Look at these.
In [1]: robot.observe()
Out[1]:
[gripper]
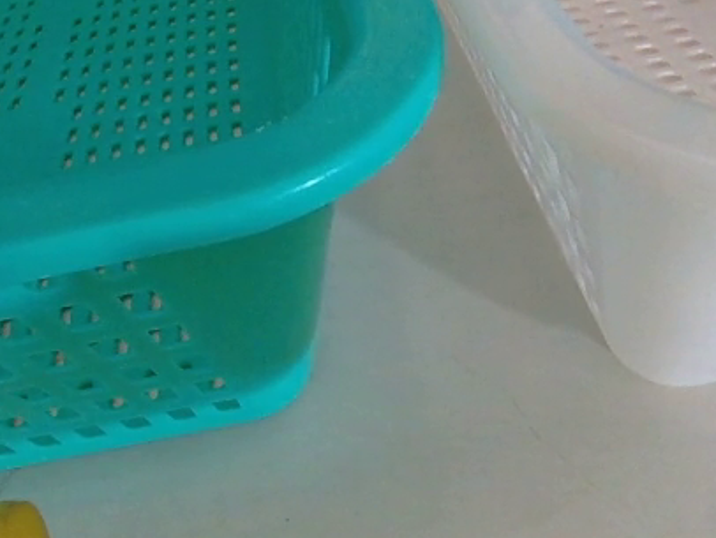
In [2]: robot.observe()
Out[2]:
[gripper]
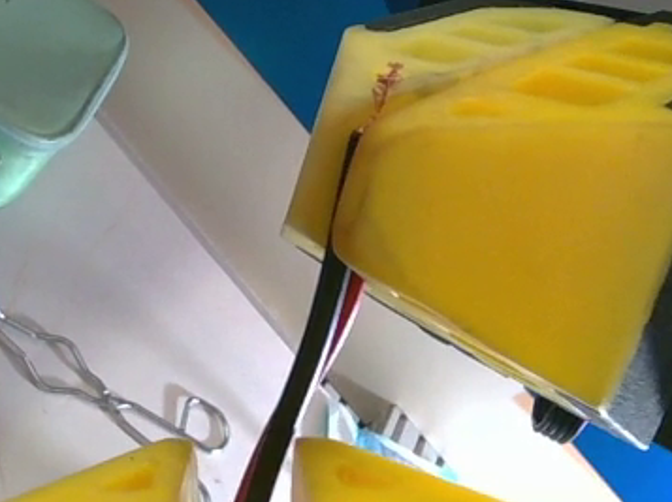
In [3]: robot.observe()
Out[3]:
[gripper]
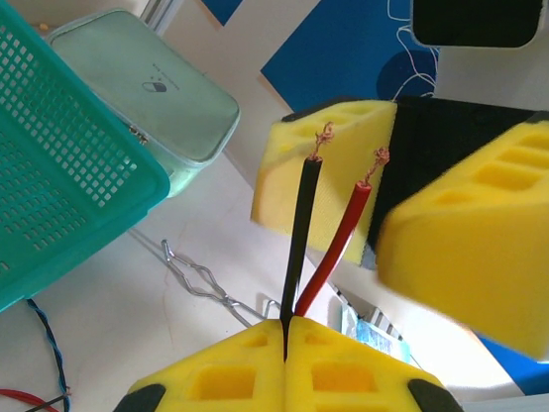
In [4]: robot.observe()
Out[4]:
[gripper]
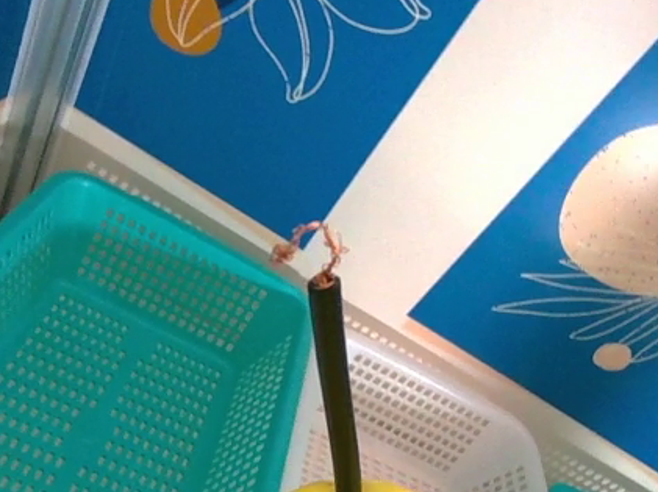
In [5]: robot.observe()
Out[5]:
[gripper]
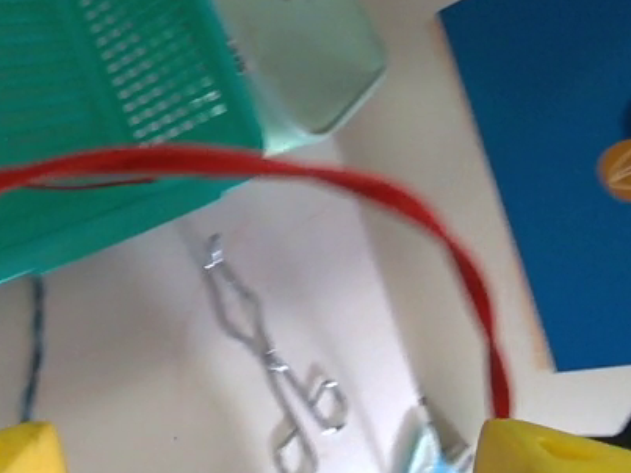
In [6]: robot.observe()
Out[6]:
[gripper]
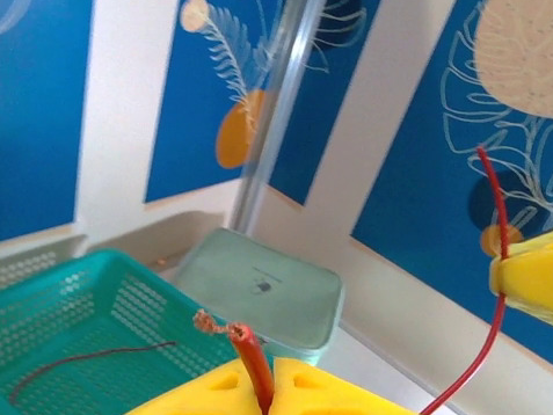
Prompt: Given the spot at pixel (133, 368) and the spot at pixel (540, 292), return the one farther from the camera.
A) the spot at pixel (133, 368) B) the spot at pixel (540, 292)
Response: A)

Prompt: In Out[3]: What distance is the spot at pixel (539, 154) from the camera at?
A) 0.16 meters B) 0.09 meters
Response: B)

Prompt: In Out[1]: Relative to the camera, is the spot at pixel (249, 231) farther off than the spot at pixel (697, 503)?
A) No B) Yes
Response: A)

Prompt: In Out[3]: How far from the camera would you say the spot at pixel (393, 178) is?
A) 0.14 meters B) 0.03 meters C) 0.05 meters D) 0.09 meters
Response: A)

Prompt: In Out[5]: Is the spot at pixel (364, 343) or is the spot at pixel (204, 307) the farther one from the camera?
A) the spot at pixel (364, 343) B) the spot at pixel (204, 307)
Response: A)

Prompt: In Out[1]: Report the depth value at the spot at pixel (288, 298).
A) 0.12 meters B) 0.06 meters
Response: A)

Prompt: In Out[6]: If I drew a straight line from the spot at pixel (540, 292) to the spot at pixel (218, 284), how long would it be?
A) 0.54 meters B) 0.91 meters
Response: A)

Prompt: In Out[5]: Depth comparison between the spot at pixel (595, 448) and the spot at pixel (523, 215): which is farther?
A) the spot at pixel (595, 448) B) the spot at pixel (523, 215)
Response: B)

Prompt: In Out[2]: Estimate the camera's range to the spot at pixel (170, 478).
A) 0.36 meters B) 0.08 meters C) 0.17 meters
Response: B)

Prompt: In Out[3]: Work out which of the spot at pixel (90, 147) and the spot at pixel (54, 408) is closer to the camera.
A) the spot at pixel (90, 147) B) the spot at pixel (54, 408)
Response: B)

